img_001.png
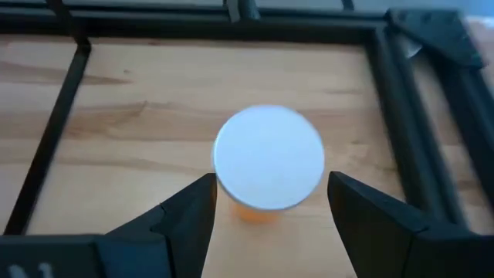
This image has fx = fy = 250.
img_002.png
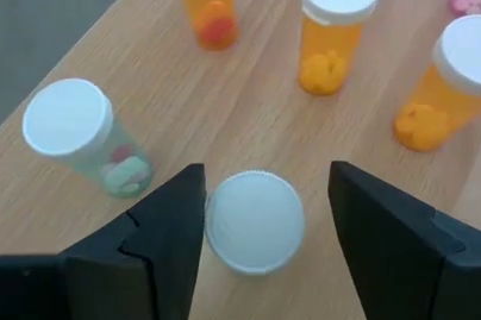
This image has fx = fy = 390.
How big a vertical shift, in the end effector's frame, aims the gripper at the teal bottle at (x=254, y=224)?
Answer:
Around 0.5 centimetres down, I think.
